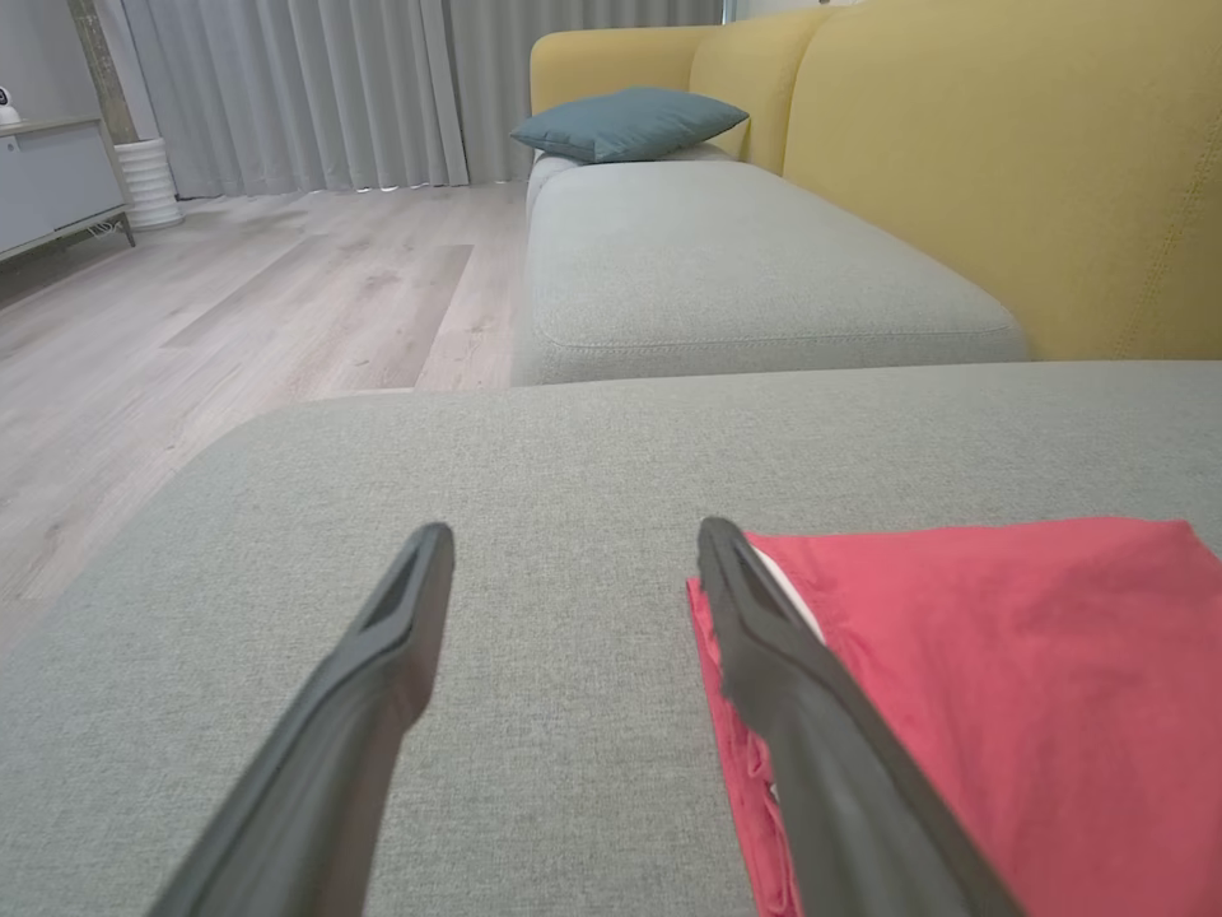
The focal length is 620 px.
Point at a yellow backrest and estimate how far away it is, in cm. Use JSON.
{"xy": [1118, 150], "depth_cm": 57.9}
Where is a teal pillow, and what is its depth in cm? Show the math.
Location: (643, 122)
Endpoints: (534, 147), (729, 104)
Apparent size = √((729 - 534)² + (147 - 104)²) = 200 px
True size ≈ 53.7 cm
Distance = focal length × true size / apparent size = 620 × 53.7 / 200 = 166.5 cm
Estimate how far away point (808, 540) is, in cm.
27.4
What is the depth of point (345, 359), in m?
1.472
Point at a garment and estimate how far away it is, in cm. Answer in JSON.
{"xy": [1152, 766], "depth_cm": 17.8}
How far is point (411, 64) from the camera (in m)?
3.178
